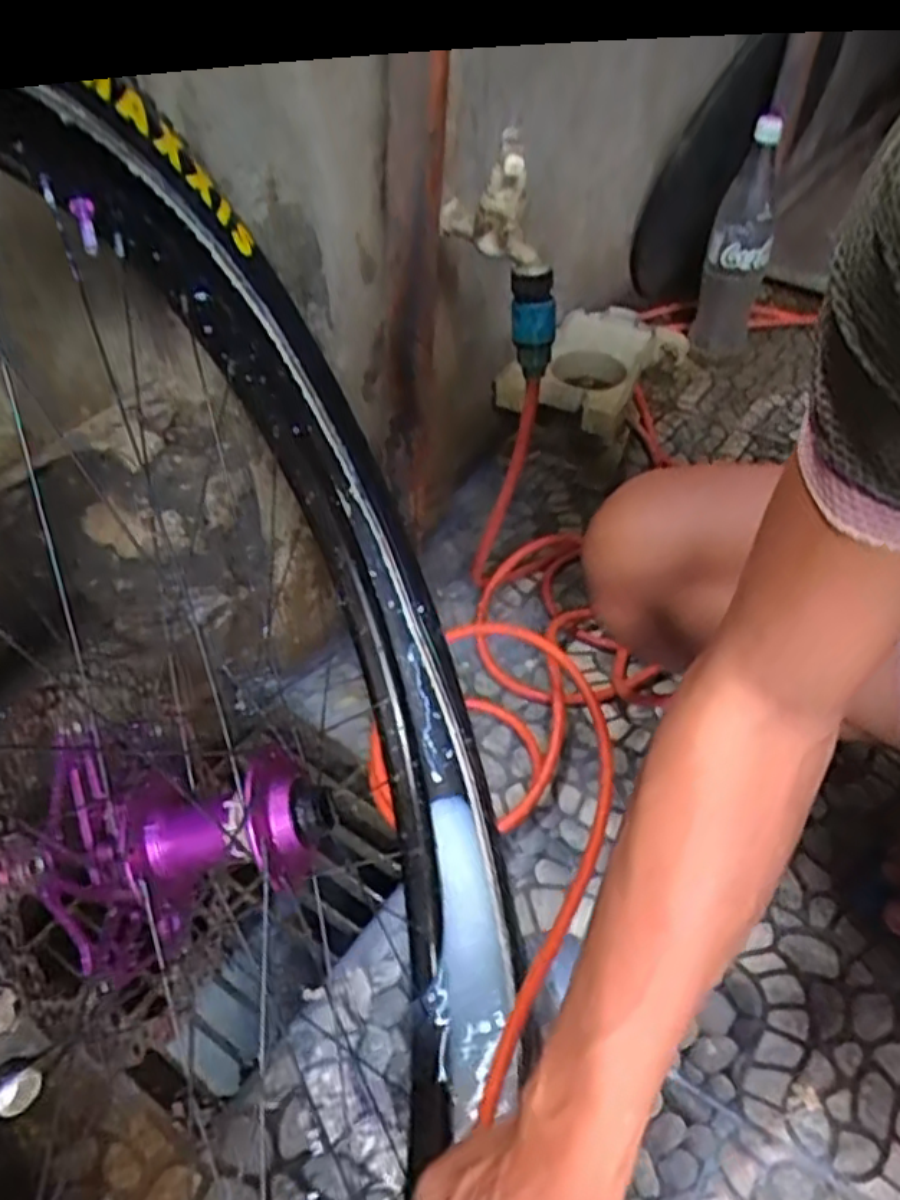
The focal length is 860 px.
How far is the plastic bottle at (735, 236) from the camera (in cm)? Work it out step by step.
Edges: (773, 113), (711, 358)
True span ≈ 35.0 cm
Span in the image = √((773 − 711)² + (358 − 113)²) = 253 px
Distance = focal length × true span ÷ span in the image = 860 × 35.0 ÷ 253 = 119.0 cm
